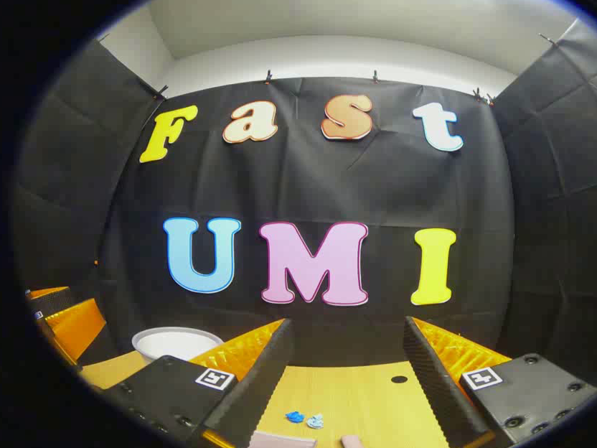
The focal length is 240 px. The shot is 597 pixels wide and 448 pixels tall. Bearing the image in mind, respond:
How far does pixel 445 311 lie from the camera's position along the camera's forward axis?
24.05 inches

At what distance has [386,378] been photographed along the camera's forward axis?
53.1 cm

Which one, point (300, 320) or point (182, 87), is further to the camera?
point (182, 87)

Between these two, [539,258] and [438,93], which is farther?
[438,93]

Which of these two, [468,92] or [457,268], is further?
[468,92]

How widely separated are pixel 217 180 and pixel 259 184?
0.556ft

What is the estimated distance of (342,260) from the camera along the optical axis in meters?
0.682

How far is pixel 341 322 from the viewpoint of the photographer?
65.5 centimetres

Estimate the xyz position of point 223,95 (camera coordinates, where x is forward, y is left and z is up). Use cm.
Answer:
(90.5, 40.1, 68.2)

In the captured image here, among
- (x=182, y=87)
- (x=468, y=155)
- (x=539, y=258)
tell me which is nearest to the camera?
(x=539, y=258)

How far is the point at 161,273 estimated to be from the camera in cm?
74.8

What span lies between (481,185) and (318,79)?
91.5 cm

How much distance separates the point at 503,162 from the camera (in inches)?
25.88

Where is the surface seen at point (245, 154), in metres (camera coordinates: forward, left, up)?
(0.803, 0.208, 0.286)

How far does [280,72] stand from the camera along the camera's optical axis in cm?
109.5

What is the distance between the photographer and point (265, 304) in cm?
69.4

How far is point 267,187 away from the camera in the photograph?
2.522ft

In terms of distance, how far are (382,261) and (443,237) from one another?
241 millimetres

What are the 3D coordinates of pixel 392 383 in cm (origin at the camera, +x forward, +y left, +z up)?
(49.4, -24.9, -56.1)

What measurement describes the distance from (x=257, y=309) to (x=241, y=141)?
2.256 feet

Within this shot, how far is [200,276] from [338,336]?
0.511 metres

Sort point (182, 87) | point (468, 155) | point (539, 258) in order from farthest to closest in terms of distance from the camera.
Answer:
point (182, 87) > point (468, 155) > point (539, 258)

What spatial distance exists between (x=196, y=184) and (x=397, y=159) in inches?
29.50
